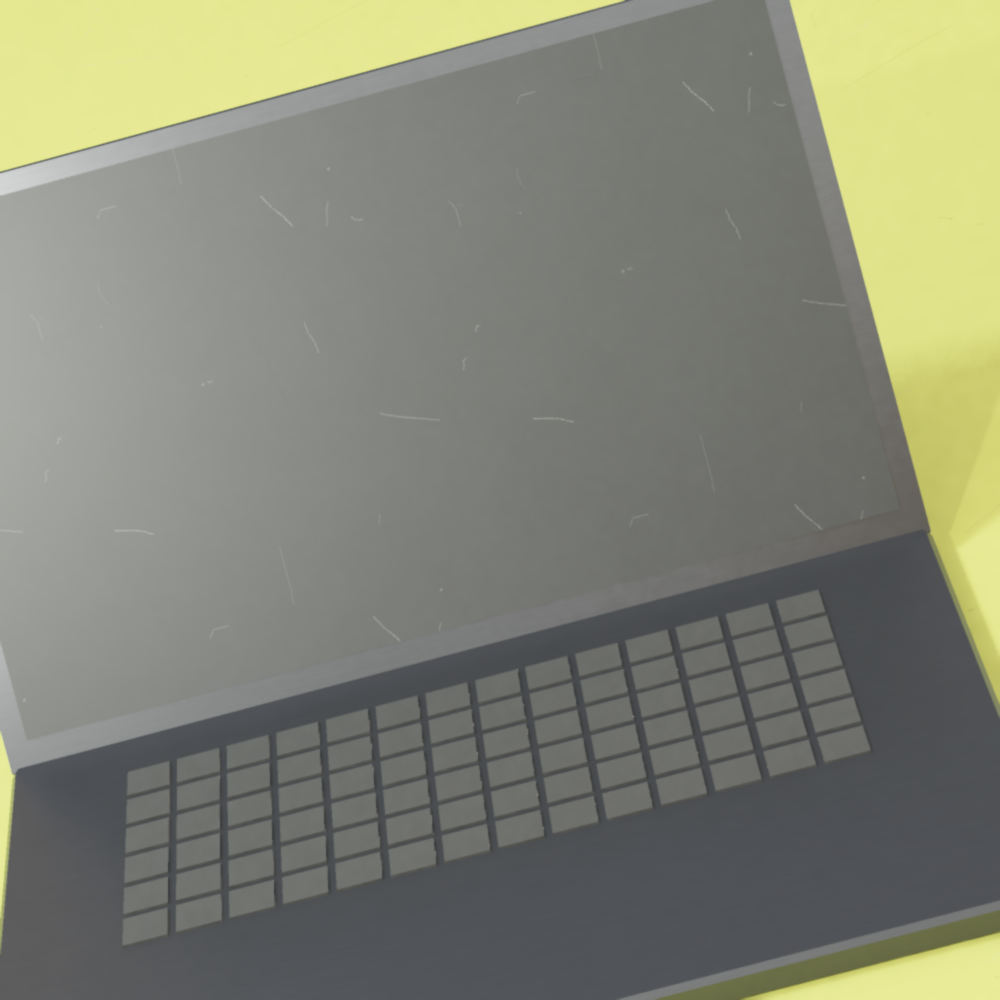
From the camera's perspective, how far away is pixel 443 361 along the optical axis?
4.235ft

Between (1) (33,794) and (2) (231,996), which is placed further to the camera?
(1) (33,794)

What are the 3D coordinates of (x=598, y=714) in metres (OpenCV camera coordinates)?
(0.035, 0.076, 1.230)

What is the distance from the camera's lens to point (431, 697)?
1269mm

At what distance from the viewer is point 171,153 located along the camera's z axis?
1.293 metres

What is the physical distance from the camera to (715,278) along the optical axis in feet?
4.218

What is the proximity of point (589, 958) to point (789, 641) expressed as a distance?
17.9 cm

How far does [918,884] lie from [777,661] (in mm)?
151

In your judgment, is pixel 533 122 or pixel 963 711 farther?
pixel 533 122

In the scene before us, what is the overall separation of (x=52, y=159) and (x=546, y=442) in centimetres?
21.3

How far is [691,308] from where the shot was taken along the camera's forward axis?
1.286 meters

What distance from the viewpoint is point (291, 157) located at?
1291 millimetres

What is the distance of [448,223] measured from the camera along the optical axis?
1289 mm

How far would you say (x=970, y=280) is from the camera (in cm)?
147.6

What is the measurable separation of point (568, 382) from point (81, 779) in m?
0.233

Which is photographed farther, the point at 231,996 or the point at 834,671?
the point at 834,671

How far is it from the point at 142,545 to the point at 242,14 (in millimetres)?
764

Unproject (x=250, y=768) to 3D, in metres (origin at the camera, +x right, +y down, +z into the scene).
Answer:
(-0.091, 0.098, 1.258)

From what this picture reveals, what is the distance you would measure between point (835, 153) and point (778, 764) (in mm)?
520

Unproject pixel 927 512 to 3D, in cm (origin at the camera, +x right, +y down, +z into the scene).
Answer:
(16.3, 0.5, 131.9)

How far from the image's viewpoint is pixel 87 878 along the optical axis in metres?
1.224
